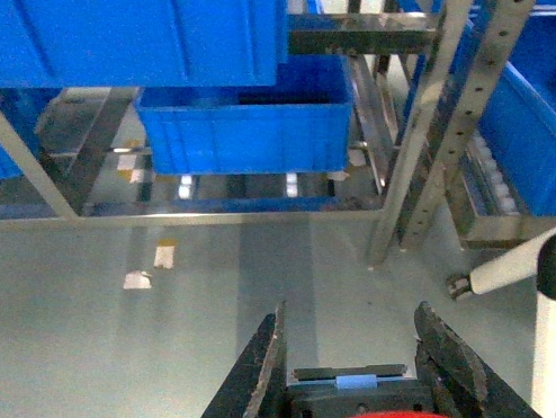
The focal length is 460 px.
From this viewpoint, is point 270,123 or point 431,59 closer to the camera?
point 431,59

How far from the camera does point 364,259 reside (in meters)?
1.155

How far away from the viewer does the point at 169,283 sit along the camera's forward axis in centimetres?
113.3

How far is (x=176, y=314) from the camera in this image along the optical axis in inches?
42.61

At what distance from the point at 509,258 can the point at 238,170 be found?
577mm

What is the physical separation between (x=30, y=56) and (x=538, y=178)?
755 mm

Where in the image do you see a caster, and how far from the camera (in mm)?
(457,284), 1045 mm

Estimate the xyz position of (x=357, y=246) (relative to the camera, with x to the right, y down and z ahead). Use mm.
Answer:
(207, 97, 1183)

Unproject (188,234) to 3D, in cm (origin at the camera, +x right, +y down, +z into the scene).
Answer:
(-23.5, 6.9, 122.0)

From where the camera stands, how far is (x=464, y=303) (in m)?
1.072

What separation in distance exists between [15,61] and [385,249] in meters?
0.811

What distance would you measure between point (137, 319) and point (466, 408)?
109.5cm

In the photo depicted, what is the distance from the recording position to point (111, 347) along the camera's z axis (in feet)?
3.410

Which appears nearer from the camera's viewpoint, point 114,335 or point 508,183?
point 508,183

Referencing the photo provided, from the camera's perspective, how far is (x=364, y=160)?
1357 mm

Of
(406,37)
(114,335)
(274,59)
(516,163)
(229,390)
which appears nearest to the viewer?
(229,390)

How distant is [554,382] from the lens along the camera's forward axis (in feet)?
2.391

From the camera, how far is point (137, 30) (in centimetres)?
42.7
